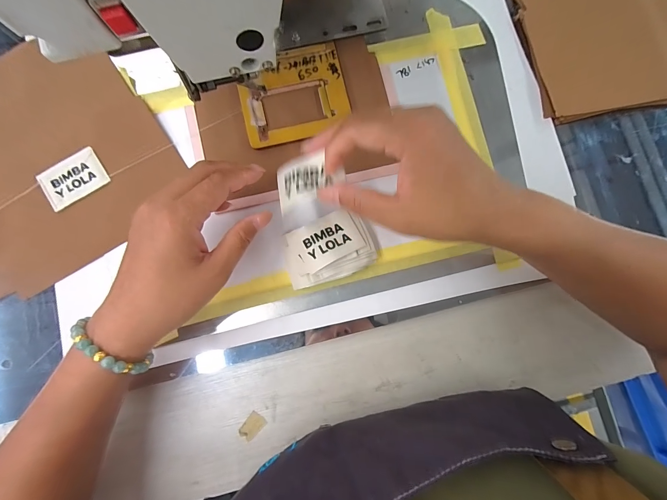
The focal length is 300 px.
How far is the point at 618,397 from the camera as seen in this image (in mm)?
528

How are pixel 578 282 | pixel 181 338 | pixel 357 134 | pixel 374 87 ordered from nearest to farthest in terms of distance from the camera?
1. pixel 357 134
2. pixel 578 282
3. pixel 181 338
4. pixel 374 87

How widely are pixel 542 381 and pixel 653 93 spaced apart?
0.320 m

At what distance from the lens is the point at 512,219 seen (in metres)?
0.197

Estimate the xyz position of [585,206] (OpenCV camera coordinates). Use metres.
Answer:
(0.254, -0.043, 0.304)

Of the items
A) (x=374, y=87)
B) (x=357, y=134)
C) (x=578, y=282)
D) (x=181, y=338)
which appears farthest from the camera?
(x=374, y=87)

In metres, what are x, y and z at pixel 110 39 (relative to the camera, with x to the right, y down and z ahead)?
(-0.129, -0.122, 0.175)

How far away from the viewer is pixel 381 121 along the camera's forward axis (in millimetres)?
185

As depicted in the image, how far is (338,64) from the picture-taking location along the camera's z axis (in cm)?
31.0

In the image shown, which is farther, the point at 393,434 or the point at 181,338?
the point at 181,338

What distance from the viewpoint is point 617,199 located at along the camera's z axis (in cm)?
30.3

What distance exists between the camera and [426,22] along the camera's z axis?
325 mm

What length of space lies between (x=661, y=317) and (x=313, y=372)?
27.2 centimetres

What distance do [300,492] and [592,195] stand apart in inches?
14.43

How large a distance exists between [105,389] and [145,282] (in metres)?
0.084

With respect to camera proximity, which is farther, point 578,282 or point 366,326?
point 366,326

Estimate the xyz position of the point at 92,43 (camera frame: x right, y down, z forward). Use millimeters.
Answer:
(-138, -118, 173)

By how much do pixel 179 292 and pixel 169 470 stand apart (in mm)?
204

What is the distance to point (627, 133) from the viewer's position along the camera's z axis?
0.313m

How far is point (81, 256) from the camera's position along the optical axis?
29.5cm

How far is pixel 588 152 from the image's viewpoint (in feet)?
1.022

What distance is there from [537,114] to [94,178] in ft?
1.476

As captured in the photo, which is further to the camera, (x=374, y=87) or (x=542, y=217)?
(x=374, y=87)
